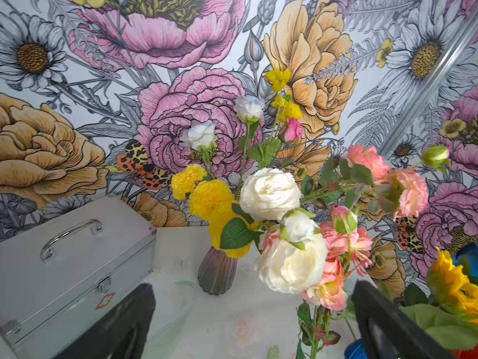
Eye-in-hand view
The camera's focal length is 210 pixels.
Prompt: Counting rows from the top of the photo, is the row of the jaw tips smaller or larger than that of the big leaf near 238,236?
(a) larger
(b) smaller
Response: (a) larger

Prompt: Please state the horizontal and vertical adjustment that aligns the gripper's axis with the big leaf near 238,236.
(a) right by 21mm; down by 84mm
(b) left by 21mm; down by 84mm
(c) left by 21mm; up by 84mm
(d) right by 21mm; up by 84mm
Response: (b) left by 21mm; down by 84mm

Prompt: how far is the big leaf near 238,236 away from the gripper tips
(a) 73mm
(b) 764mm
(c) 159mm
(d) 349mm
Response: (c) 159mm

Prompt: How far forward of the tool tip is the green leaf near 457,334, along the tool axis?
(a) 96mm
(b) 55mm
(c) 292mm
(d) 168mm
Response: (b) 55mm

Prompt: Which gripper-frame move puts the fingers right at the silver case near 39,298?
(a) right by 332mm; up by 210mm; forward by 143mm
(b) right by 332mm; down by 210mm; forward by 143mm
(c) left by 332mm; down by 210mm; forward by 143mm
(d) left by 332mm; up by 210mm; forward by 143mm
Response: (c) left by 332mm; down by 210mm; forward by 143mm

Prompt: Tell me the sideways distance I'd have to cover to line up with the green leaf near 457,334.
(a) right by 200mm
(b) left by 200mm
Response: (a) right by 200mm

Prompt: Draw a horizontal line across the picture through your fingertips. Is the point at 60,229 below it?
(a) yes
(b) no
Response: (b) no

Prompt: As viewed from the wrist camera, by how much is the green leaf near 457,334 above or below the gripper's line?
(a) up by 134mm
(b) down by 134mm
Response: (b) down by 134mm

